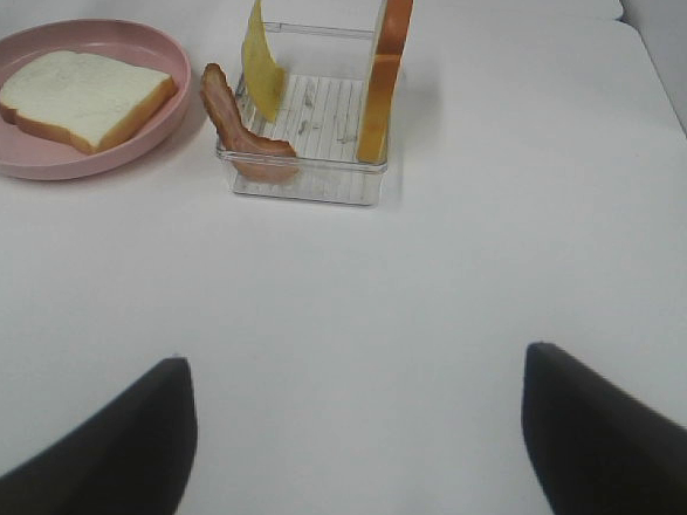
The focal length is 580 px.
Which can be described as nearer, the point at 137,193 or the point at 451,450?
the point at 451,450

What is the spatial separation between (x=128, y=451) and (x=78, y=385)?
311mm

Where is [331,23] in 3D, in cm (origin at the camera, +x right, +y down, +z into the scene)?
(-1.3, -25.5, 63.3)

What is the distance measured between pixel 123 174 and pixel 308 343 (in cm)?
21.9

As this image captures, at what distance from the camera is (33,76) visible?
51.5cm

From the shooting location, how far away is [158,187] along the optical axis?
47.3 centimetres

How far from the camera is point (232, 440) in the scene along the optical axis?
349mm

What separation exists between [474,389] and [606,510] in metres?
0.291

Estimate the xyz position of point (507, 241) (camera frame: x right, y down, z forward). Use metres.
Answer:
(0.126, -0.012, 0.450)

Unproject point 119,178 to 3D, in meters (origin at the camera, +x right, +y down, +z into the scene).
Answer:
(-0.181, -0.064, 0.478)

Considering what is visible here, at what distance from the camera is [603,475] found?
0.090 m

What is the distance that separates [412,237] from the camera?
1.478 feet

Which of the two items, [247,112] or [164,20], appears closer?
[247,112]

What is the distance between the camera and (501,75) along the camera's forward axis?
58.4 cm

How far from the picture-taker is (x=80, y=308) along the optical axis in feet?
1.314

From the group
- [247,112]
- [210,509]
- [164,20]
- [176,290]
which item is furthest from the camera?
[164,20]

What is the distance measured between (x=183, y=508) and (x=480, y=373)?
19.3 cm

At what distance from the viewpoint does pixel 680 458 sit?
7.7cm

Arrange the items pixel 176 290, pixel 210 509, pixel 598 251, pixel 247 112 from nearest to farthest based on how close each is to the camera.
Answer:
1. pixel 210 509
2. pixel 176 290
3. pixel 598 251
4. pixel 247 112

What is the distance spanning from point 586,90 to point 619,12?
0.561ft

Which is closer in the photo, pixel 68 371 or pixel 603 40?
pixel 68 371

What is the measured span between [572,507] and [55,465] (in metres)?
0.081

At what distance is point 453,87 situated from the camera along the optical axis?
57.1cm
